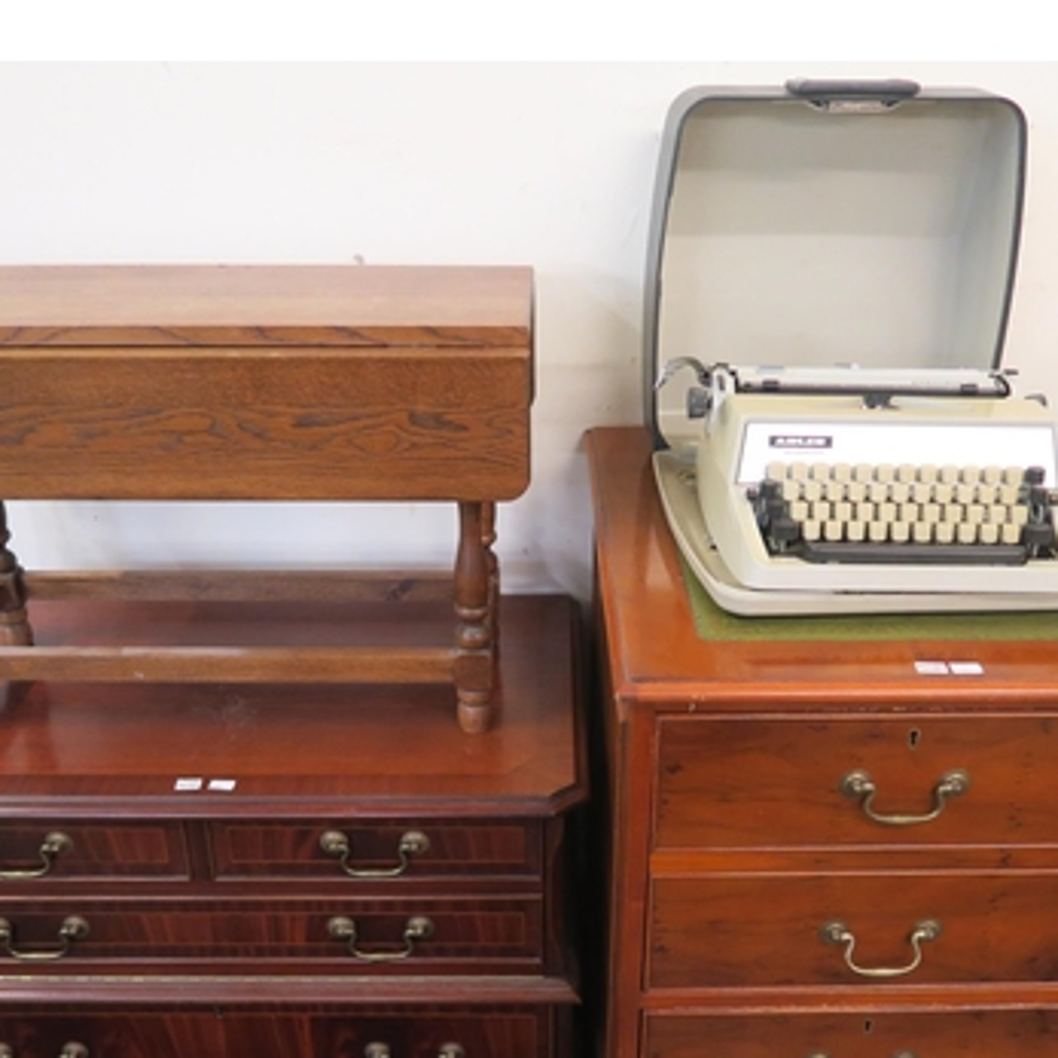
Prompt: Would you mind estimating how wide the grey typewriter case lid at pixel (830, 233) is? Reply in plain English.
Response: The real-world width of the grey typewriter case lid at pixel (830, 233) is close to 37 centimeters.

Prompt: Next, the distance between the chest of drawers top at pixel (230, 748) and the grey typewriter case lid at pixel (830, 233). Reply in plain English.
Response: The distance separating the chest of drawers top at pixel (230, 748) and the grey typewriter case lid at pixel (830, 233) is roughly 74 centimeters.

Prompt: Compute the norm of the vector from the typewriter at pixel (870, 492) to the typewriter keyboard at pixel (904, 513). Reply in plain English.
Response: Between the typewriter at pixel (870, 492) and the typewriter keyboard at pixel (904, 513), the distance is 3 centimeters.

Prompt: Find which of the typewriter at pixel (870, 492) and the grey typewriter case lid at pixel (830, 233) lies farther from the camera. Reply in plain English.
Response: Of the typewriter at pixel (870, 492) and the grey typewriter case lid at pixel (830, 233), the camera is farther from the grey typewriter case lid.

